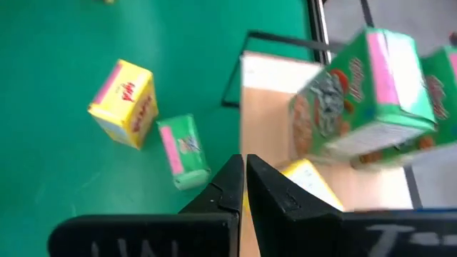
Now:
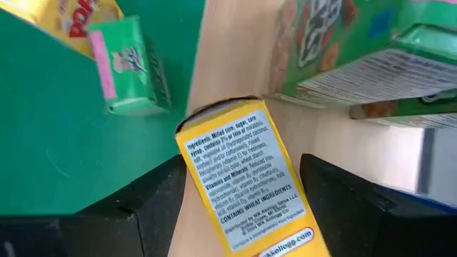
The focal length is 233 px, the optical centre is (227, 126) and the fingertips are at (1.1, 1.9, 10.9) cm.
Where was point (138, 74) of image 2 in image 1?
[196, 154]
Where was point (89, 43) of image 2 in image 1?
[140, 135]
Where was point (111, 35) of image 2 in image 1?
[176, 128]
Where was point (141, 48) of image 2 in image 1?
[195, 135]
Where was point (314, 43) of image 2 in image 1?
[331, 122]
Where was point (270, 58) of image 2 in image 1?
[292, 133]
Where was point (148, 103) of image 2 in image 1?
[206, 174]
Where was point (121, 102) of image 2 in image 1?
[185, 175]
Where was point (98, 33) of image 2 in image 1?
[166, 127]
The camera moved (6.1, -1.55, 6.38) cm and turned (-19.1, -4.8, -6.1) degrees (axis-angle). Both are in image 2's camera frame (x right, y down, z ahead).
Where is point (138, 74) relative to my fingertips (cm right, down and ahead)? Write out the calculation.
Same point in image 1: (196, 154)
Lens distortion: small
With the camera's turn undone = (196, 154) rotated by (19.1, 4.8, 6.1) degrees = (217, 73)
Shift in x = 217 - 138 = 79 px
Pixels from centre = 217 - 227 = -10 px
Depth = (focal length * move right - pixels from centre * move ahead) / shift = (233 * 6.1 - (-10) * 6.38) / 79 = (1421.3 - (-63.8)) / 79 = 1485.1 / 79 = 18.8 cm
Right of the camera = (x - centre x) * depth / focal length = (138 - 227) * 18.8 / 233 = -7.2 cm
Down from the camera = (y - centre y) * depth / focal length = (74 - 126) * 18.8 / 233 = -4.2 cm
From the fingertips = (right, down, depth) - fingertips = (-7.2, -4.2, 18.8) - (1.1, 1.9, 10.9) = (-8.3, -6.1, 7.9) cm
If I closed now, would that point be between the fingertips? no
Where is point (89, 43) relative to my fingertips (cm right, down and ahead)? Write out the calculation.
Same point in image 1: (140, 135)
Lens distortion: small
With the camera's turn undone = (140, 135) rotated by (19.1, 4.8, 6.1) degrees = (162, 48)
Shift in x = 162 - 89 = 73 px
Pixels from centre = 162 - 227 = -65 px
Depth = (focal length * move right - pixels from centre * move ahead) / shift = (233 * 6.1 - (-65) * 6.38) / 73 = (1421.3 - (-414.7)) / 73 = 1836 / 73 = 25.2 cm
Right of the camera ≈ -15.1 cm
Down from the camera ≈ -9.1 cm
From the fingertips = (right, down, depth) - fingertips = (-15.1, -9.1, 25.2) - (1.1, 1.9, 10.9) = (-16.2, -11.0, 14.3) cm
If I closed now, would that point be between the fingertips? no
